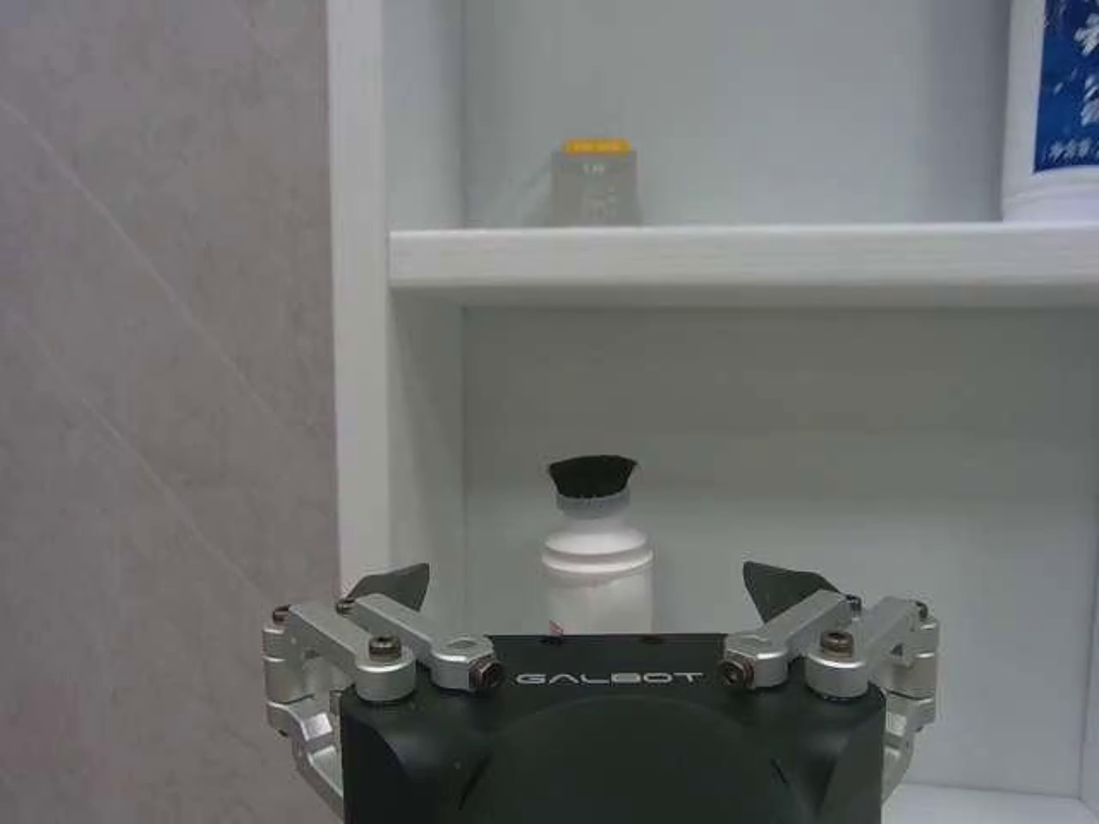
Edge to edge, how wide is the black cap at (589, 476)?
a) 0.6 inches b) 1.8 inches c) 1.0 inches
a)
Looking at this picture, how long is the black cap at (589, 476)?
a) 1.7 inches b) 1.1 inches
b)
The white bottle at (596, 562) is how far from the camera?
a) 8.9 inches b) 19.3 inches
a)
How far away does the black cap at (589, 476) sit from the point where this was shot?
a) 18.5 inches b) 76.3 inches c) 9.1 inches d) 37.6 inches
c)
